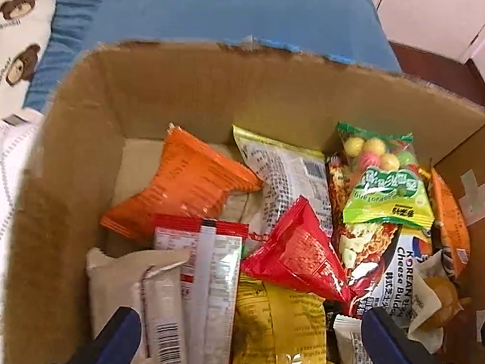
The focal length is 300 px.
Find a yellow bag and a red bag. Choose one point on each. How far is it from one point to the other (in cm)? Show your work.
Yellow bag: at (278, 324), depth ≈ 17.4 cm
Red bag: at (297, 258), depth ≈ 17.5 cm
Gap across the image ≈ 4.2 cm
Depth gap = 17.5 - 17.4 = 0.1 cm
Straight-line distance = √(gap across the image² + depth gap²) = √(4.2² + 0.1²) = 4.2 cm
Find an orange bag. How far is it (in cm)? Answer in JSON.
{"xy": [194, 180], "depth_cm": 19.3}
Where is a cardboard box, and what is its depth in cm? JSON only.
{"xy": [123, 92], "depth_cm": 18.1}
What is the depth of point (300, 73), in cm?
17.4
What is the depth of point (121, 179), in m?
0.226
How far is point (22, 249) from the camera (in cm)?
11.3
